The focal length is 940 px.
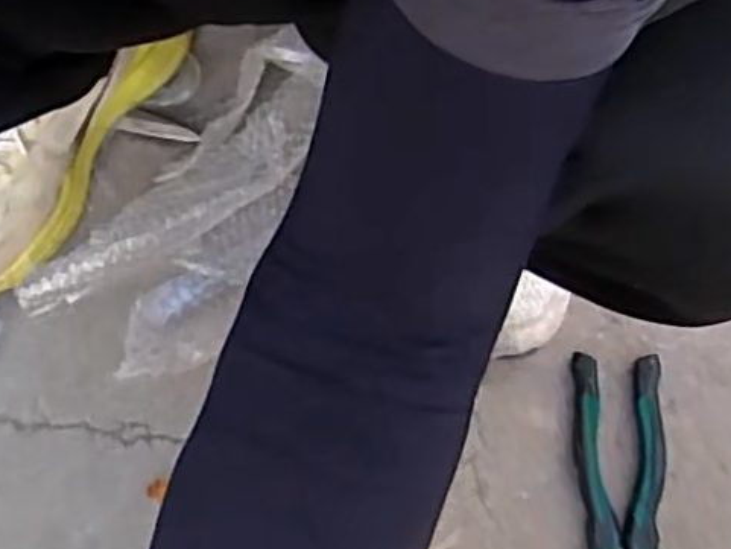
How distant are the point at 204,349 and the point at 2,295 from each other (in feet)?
0.503

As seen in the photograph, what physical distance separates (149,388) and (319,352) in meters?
0.393

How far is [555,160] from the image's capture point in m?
0.254

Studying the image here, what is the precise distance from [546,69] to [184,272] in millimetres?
474

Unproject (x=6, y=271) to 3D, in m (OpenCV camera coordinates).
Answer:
(-0.246, -0.004, 0.666)

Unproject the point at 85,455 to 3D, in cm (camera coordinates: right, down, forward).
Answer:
(-18.5, 11.9, 64.4)

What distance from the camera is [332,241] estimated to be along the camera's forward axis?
0.277 m

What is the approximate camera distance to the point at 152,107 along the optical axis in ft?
2.321

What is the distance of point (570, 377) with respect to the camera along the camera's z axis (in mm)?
618

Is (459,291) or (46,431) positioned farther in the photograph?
(46,431)

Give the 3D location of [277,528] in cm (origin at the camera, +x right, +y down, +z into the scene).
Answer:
(-2.5, 7.3, 27.9)

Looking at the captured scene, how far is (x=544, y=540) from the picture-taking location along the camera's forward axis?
1.955 ft

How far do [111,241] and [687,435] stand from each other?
40.5 cm

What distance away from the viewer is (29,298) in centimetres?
66.9

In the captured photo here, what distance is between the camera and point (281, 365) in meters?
0.285

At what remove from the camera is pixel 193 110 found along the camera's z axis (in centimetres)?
70.5

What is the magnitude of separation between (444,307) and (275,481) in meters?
0.071

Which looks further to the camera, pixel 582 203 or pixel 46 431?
pixel 46 431

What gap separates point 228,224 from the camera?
672 mm

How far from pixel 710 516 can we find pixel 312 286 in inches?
16.32
